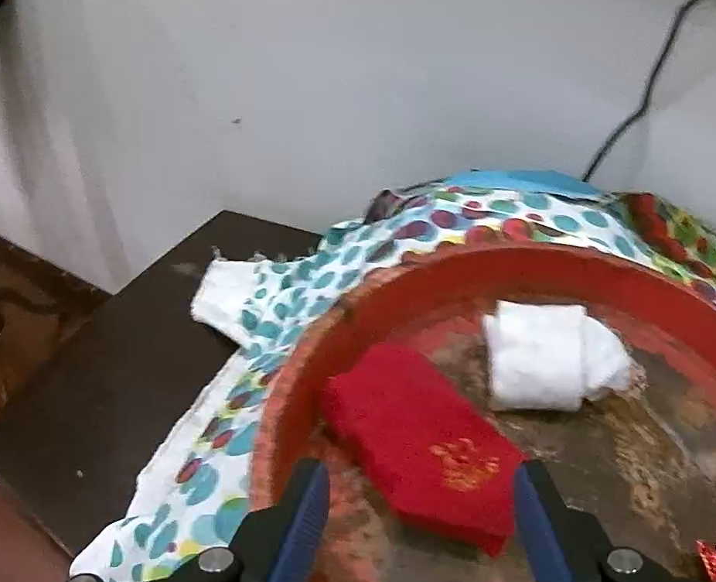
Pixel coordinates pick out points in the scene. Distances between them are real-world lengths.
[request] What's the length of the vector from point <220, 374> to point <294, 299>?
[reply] 10.9 cm
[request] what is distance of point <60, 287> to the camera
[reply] 124.4 cm
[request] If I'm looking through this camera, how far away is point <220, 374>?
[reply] 45.4 cm
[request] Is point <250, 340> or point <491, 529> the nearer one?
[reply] Point <491, 529>
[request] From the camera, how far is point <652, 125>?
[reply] 37.0 cm
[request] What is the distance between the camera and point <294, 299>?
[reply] 49.5 cm
